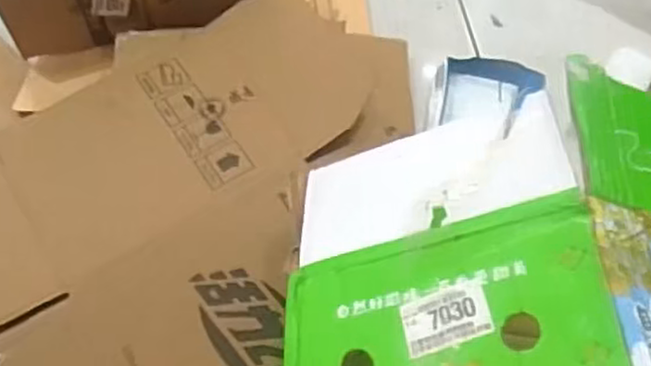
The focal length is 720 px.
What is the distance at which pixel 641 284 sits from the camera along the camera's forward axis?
43.2cm

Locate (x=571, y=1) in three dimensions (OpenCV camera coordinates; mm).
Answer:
(302, -223, 879)

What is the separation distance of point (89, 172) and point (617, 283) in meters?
0.482

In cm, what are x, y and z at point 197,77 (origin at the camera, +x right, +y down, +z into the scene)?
(-13.5, -11.2, 75.6)

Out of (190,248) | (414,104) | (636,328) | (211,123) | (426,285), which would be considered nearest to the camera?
(636,328)

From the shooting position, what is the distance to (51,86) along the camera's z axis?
82.9 cm

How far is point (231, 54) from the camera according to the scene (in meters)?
0.764

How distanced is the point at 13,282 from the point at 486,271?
1.356 ft

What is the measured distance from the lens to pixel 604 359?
0.410 metres

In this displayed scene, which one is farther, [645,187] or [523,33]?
[523,33]

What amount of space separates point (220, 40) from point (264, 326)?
31.8 cm

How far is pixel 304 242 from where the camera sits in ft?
1.859

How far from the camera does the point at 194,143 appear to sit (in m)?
0.715

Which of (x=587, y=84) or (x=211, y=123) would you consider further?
(x=211, y=123)

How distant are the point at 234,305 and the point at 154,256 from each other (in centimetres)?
8.6

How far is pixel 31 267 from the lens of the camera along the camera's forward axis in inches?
25.30

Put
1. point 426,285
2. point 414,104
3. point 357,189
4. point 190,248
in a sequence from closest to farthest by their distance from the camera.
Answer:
point 426,285 → point 357,189 → point 190,248 → point 414,104

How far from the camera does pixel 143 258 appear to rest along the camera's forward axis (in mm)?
647

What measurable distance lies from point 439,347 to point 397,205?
137mm

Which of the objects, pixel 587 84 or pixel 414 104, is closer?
pixel 587 84

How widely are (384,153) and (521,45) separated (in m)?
0.355

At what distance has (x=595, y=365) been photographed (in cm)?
41.0

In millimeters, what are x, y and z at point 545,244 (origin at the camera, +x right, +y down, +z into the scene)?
(141, 39, 465)
